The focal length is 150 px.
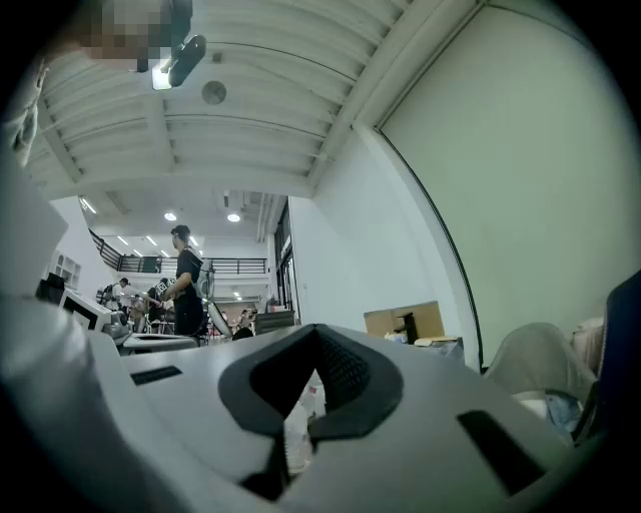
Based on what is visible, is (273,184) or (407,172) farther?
(273,184)

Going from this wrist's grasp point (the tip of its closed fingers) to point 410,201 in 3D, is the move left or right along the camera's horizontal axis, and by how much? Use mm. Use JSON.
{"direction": "right", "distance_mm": 559}

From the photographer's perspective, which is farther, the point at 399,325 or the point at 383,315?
the point at 383,315

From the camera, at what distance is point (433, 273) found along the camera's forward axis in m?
0.679

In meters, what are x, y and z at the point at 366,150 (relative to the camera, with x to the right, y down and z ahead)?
(0.430, -0.925, 1.180)

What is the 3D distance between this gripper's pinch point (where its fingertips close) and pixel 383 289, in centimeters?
105.4

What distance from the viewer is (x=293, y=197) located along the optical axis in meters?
3.249

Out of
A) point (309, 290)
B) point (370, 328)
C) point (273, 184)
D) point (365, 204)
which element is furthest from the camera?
point (309, 290)

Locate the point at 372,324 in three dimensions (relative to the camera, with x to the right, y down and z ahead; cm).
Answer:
(41.1, 54.2, 106.2)

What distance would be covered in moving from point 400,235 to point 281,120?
1.685 metres

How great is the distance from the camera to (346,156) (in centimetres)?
145.3

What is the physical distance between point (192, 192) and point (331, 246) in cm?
489.9

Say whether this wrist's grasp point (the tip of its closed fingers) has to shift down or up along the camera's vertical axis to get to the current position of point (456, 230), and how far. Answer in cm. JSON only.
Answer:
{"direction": "up", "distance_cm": 18.8}

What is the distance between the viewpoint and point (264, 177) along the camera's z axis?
1.876 metres

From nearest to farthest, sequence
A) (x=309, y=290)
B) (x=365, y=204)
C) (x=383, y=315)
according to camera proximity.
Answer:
(x=383, y=315), (x=365, y=204), (x=309, y=290)

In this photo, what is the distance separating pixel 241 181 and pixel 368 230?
168.0 cm

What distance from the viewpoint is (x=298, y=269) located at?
278.8cm

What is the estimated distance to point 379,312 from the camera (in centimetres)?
100.7

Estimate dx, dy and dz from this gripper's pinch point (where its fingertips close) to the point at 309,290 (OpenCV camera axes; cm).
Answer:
(-12.3, 51.6, 220.0)

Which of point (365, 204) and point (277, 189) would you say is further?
point (277, 189)

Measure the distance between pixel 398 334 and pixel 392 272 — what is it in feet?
1.314

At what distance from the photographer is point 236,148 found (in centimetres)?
150.4

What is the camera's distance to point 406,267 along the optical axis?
2.833 ft

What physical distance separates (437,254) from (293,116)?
1.867 m

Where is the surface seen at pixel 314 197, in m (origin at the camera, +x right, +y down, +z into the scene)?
(-0.051, -0.831, 2.185)

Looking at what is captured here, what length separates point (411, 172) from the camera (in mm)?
980

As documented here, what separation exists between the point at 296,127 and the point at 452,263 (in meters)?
1.946
